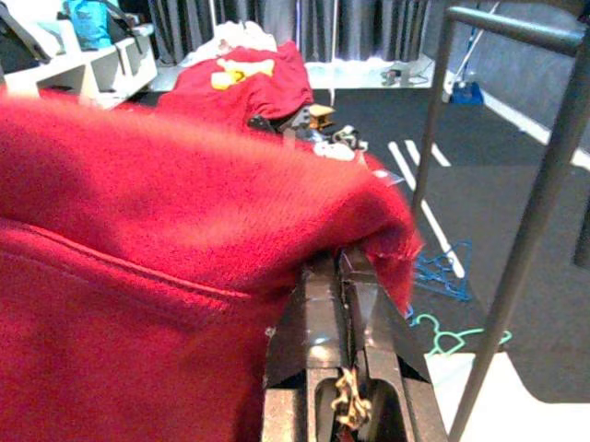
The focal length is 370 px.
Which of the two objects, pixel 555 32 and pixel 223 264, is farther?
pixel 555 32

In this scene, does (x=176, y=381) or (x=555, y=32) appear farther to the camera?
(x=555, y=32)

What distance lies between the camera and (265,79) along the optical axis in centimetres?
119.2

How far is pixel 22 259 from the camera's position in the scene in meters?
0.094

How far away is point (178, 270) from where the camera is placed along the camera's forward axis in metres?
0.085

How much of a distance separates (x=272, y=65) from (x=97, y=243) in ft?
4.125

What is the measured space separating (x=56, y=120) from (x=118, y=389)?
71 mm

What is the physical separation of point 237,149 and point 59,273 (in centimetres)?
5.5

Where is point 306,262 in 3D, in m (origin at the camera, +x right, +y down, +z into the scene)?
(0.002, 0.011, 0.085)

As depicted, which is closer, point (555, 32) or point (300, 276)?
point (300, 276)

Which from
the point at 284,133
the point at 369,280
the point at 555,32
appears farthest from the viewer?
the point at 284,133

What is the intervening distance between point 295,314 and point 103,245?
5.5 cm

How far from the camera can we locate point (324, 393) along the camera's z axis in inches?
2.41

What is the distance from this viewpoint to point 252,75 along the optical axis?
1194 mm

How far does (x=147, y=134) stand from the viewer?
0.090m

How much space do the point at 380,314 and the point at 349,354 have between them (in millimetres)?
10

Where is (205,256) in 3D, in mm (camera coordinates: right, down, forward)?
(-21, 9, 84)

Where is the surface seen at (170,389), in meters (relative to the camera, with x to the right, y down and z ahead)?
(-0.033, 0.045, 0.097)

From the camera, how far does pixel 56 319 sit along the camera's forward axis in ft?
0.323

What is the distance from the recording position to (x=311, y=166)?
8.7 centimetres

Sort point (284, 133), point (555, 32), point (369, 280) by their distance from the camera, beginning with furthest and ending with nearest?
point (284, 133) → point (555, 32) → point (369, 280)

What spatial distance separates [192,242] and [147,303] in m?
0.017

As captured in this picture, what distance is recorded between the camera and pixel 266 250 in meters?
0.083
